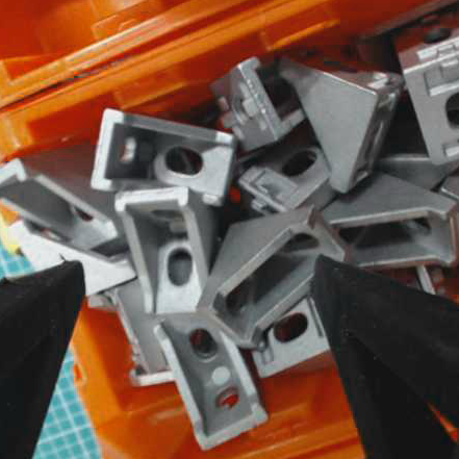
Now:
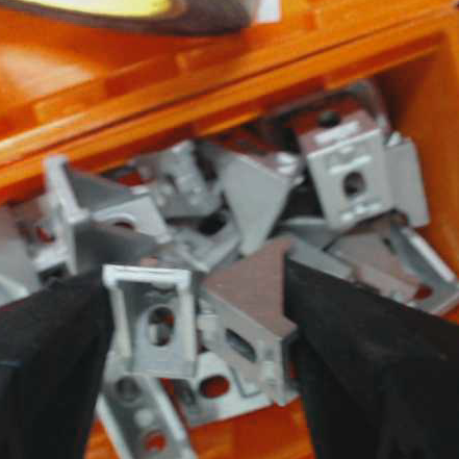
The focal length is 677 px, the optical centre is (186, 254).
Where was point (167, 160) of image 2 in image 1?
[236, 80]
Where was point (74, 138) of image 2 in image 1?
[127, 55]
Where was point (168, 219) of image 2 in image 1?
[251, 155]
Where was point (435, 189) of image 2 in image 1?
out of view
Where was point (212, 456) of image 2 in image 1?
[287, 413]
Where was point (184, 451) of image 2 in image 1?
[253, 406]
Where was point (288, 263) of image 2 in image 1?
moved
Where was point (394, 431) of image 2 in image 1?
on the gripper
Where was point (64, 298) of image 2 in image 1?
on the gripper
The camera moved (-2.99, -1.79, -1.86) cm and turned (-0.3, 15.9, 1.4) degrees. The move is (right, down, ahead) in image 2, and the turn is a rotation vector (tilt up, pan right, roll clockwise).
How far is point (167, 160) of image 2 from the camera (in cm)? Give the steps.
Match in image 1: (236, 80)
Lens distortion: small
Without the rotation = (236, 80) rotated by (0.3, -15.9, -1.4) degrees = (42, 74)
Shift in x = 42 - 167 = -125 px
Pixels from centre = 42 - 186 = -144 px
Depth = (focal length * move right - pixels from centre * move ahead) / shift = (677 * (-2.99) - (-144) * (-1.86)) / (-125) = (-2024.23 - 267.84) / (-125) = -2292.07 / (-125) = 18.3 cm
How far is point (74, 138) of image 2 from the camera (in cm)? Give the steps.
Match in image 1: (127, 55)
Lens distortion: small
Without the rotation = (127, 55) rotated by (0.3, -15.9, -1.4) degrees = (-78, 42)
Shift in x = -78 - 74 = -152 px
Pixels from centre = -78 - 186 = -264 px
Depth = (focal length * move right - pixels from centre * move ahead) / shift = (677 * (-2.99) - (-264) * (-1.86)) / (-152) = (-2024.23 - 491.04) / (-152) = -2515.27 / (-152) = 16.5 cm
